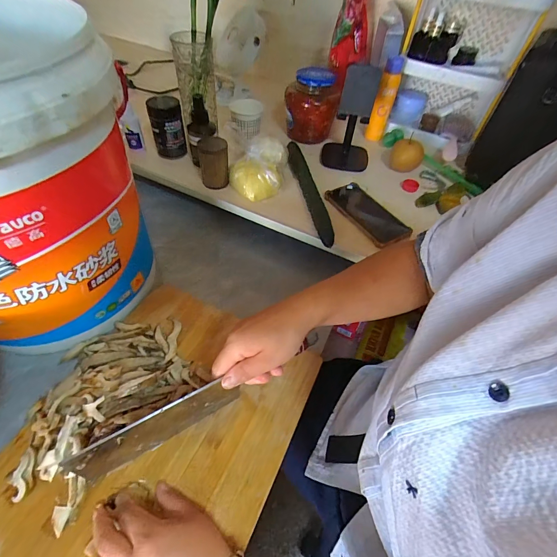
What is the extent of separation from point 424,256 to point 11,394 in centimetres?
55.3

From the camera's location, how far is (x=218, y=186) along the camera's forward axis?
2.043 ft

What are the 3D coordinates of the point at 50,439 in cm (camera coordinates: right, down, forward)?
(-25.1, 17.8, 34.7)

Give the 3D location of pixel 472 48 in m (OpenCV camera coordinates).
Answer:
(0.455, -0.541, 0.741)

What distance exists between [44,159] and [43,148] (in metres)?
0.015

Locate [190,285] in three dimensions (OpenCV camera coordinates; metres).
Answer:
(-0.153, 0.012, 0.549)

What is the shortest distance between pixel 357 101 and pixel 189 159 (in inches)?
14.59

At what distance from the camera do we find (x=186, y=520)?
294 millimetres

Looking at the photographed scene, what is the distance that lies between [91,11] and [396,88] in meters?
1.872

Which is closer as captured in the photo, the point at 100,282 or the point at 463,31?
the point at 100,282

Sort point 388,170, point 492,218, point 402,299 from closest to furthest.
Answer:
point 492,218 → point 402,299 → point 388,170

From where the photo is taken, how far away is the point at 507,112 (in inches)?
23.70

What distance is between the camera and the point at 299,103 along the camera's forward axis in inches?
27.12

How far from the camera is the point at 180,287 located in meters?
0.538

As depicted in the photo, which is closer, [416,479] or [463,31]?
[416,479]

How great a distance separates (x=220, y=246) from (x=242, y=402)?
32.5cm

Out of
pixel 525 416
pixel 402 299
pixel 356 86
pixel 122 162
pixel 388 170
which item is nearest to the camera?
pixel 525 416

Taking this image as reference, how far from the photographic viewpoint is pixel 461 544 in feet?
0.618

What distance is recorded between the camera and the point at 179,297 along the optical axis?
0.516m

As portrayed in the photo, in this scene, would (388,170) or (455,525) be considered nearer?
(455,525)

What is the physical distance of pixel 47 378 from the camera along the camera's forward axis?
1.424 ft

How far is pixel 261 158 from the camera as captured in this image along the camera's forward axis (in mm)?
597

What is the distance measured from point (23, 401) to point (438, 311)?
0.512 metres
